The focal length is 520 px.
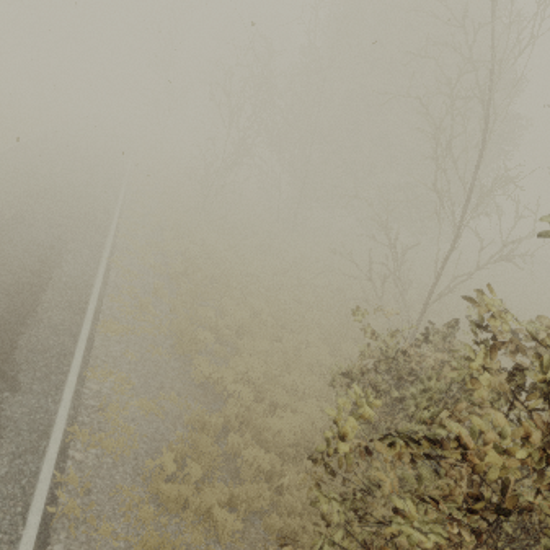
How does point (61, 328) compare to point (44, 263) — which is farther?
point (44, 263)

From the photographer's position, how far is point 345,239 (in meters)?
31.9

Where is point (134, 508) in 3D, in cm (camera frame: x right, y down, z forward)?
(-209, 336, 794)

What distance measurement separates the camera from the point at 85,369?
10.7 meters

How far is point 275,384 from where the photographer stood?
12.7m

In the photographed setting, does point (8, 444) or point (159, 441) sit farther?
point (159, 441)

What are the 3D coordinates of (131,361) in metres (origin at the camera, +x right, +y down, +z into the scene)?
(-3.25, 1.89, 11.72)

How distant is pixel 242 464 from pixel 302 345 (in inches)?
229

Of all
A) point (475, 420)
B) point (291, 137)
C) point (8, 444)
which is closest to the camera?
point (475, 420)

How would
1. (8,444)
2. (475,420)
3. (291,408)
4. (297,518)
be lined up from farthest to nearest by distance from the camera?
1. (291,408)
2. (297,518)
3. (8,444)
4. (475,420)

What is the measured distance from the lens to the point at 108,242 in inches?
721

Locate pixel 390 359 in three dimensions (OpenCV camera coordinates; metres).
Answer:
(1.66, 1.19, 8.22)

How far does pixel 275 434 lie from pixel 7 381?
5.28 meters

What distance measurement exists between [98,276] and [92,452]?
7.39 metres

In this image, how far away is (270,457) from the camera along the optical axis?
9.88m

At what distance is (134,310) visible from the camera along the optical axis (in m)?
14.1

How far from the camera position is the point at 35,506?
23.6 ft

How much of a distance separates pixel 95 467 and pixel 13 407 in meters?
1.77

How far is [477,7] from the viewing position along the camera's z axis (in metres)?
29.1

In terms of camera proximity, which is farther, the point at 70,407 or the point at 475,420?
the point at 70,407

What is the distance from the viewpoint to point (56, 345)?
35.9 feet

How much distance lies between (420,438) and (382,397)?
425 cm
